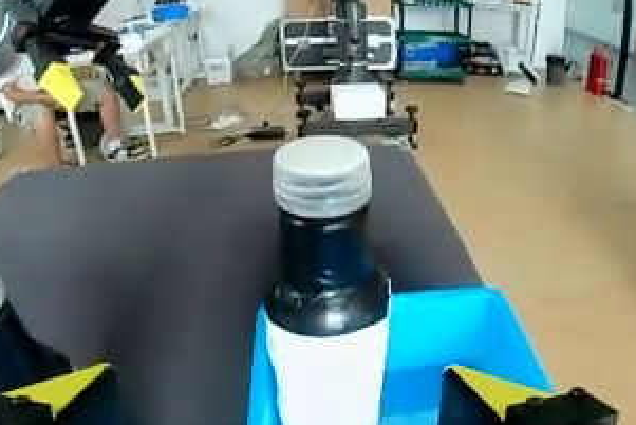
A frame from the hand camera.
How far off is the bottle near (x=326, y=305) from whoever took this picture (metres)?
0.193 m
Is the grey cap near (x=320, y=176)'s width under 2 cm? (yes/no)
no
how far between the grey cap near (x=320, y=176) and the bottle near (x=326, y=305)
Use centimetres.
5.9 cm
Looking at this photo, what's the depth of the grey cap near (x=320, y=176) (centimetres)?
17.0 cm
